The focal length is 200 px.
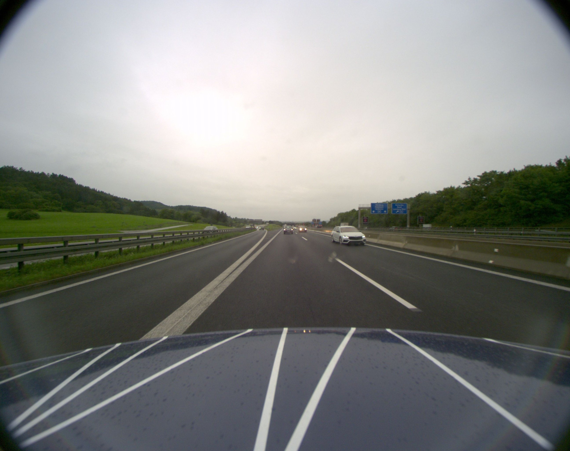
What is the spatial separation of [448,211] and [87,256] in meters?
69.7

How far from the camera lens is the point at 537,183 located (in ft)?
109

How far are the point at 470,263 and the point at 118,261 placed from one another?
1473cm

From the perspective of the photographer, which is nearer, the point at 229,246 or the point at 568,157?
the point at 229,246

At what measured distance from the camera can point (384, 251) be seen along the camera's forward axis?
1179 centimetres

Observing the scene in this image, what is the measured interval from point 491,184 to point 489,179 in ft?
5.40

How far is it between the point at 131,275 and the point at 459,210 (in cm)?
7248

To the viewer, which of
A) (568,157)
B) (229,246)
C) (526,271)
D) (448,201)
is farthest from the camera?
(448,201)

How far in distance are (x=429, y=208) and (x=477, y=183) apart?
13.5 m

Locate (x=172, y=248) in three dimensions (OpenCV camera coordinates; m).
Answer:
(-7.64, 1.41, 13.44)

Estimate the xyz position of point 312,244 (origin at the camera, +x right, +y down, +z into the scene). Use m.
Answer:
(2.25, 1.44, 16.91)

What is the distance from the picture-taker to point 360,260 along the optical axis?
913 cm

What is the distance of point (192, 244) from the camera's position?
1690 cm

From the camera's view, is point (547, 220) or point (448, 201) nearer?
point (547, 220)

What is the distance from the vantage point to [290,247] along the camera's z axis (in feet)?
50.6

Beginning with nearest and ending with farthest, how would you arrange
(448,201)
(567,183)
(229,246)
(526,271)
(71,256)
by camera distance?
(526,271), (71,256), (229,246), (567,183), (448,201)

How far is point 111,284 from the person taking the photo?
619 cm

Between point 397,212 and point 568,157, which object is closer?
point 568,157

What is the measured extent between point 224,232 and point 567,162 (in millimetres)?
60046

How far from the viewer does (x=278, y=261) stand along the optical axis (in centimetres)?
938

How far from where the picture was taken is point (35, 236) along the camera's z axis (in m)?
37.0

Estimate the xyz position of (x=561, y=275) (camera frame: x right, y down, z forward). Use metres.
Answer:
(7.12, 1.24, 5.18)

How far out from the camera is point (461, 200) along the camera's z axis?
53375mm
